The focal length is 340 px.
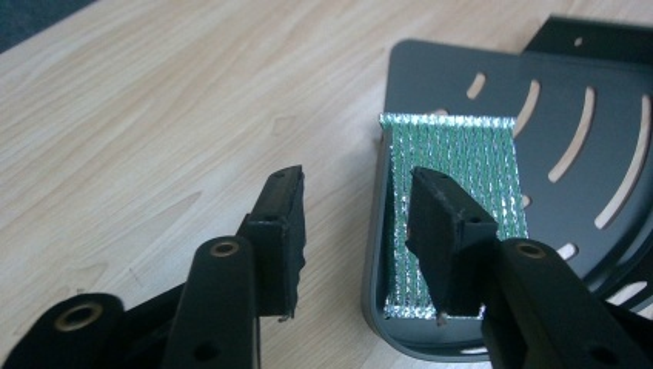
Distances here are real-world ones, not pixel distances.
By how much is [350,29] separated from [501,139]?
14.3cm

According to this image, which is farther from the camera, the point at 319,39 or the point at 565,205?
the point at 319,39

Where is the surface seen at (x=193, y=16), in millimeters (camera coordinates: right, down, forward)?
(-109, -138, 271)

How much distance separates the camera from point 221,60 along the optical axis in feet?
0.84

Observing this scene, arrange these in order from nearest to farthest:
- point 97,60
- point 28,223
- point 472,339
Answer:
point 472,339
point 28,223
point 97,60

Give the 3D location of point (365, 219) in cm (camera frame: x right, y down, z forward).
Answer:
(2.6, 2.2, 21.9)

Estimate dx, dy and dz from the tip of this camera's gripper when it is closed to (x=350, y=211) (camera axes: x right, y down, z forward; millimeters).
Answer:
(6, 16, 109)

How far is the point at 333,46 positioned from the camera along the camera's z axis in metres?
0.26

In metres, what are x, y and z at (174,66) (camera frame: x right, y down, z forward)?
(-0.117, -0.091, 0.256)

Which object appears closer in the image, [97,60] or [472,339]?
[472,339]

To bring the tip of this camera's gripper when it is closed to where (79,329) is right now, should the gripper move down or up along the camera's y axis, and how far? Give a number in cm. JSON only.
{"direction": "down", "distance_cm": 2.2}

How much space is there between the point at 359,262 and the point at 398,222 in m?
0.04

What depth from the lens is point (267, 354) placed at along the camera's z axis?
7.62 inches

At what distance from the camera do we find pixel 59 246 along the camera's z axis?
0.21 m

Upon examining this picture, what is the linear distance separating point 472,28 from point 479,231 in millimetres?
252

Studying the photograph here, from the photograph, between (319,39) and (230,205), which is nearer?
(230,205)

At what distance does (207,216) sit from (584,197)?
25.2 cm

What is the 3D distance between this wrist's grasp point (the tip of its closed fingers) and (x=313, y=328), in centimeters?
12.2

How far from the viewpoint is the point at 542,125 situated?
239 millimetres

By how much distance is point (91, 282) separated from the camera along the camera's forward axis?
20.6 centimetres

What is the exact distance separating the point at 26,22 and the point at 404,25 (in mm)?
304

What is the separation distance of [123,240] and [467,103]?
25.5 cm

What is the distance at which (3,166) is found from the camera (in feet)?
0.76

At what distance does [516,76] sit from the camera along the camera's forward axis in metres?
0.25

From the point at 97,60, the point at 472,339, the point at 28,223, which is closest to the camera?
the point at 472,339

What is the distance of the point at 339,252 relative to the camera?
0.696 feet

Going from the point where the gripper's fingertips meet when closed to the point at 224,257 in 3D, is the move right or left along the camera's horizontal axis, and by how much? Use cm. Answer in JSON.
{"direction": "left", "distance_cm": 3.1}
